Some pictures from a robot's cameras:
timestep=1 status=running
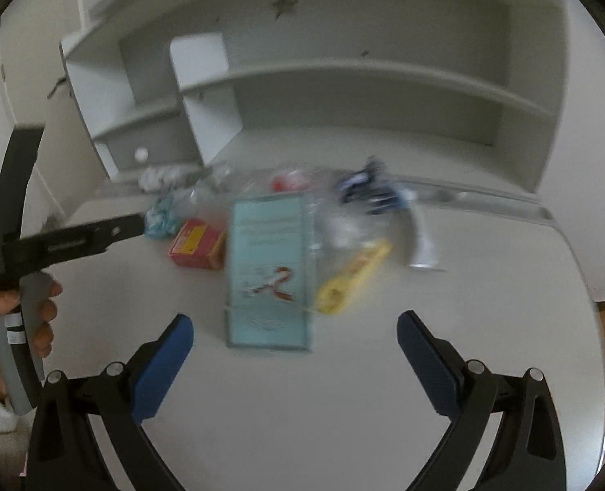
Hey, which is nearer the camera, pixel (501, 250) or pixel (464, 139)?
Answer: pixel (501, 250)
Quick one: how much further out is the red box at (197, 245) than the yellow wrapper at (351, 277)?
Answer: By about 30 mm.
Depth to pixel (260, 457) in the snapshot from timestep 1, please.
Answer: It's 105 mm away.
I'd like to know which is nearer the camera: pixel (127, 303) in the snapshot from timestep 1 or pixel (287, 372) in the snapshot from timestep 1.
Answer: Pixel (287, 372) in the snapshot from timestep 1 is in front.
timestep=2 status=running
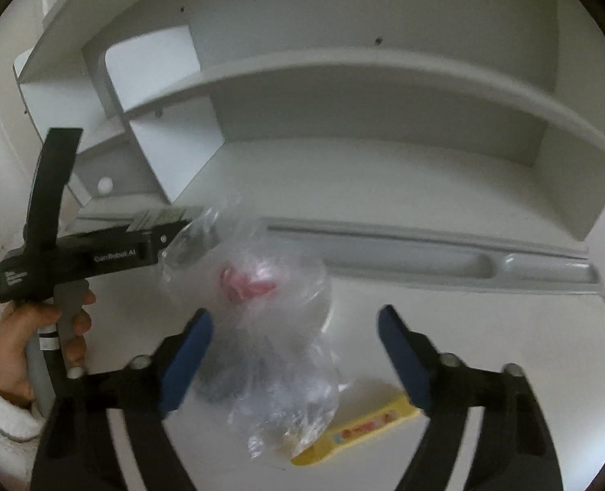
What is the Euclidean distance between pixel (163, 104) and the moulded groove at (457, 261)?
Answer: Straight line: 276 mm.
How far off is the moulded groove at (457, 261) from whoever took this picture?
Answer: About 170 mm from the camera.
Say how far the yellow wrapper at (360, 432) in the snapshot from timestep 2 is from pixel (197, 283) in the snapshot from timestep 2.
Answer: 121 mm
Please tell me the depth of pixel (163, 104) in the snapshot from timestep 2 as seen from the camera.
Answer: The camera is 167 mm from pixel (163, 104) in the snapshot from timestep 2.
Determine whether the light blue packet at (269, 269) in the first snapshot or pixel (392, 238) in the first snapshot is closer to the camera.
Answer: The light blue packet at (269, 269) in the first snapshot is nearer the lens.
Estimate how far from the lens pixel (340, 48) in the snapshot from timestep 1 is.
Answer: 294 mm, roughly.
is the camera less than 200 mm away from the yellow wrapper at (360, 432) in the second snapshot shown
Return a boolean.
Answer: True
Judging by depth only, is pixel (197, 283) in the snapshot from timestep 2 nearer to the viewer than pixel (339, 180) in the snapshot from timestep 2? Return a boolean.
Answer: True
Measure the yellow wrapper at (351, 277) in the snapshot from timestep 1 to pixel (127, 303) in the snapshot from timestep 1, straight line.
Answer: Around 201 mm.
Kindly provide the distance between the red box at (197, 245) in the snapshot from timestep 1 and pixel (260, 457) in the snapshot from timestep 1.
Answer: The distance is about 172 mm.
